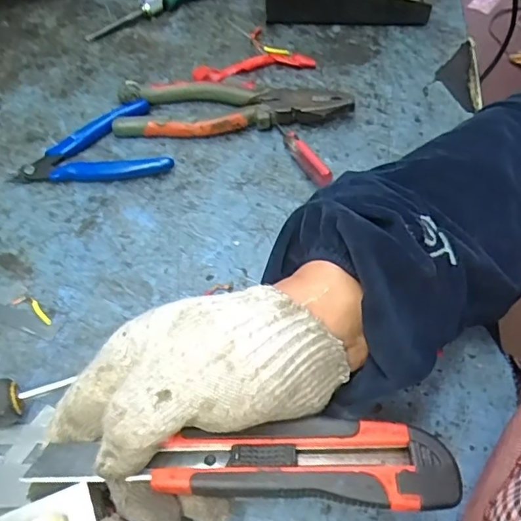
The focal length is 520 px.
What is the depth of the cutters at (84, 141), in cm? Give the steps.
Edges: (21, 167), (148, 112)
Real span across the view ≈ 11.0 cm
Apparent span = √((148 - 21)² + (167 - 112)²) = 138 px
Distance = focal length · real span / apparent span = 520 · 11.0 / 138 = 41.4 cm
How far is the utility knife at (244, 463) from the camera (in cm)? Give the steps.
Edges: (49, 444), (460, 475)
Real span across the view ≈ 19.8 cm
Apparent span = √((460 - 49)² + (475 - 444)²) = 412 px
Distance = focal length · real span / apparent span = 520 · 19.8 / 412 = 25.0 cm
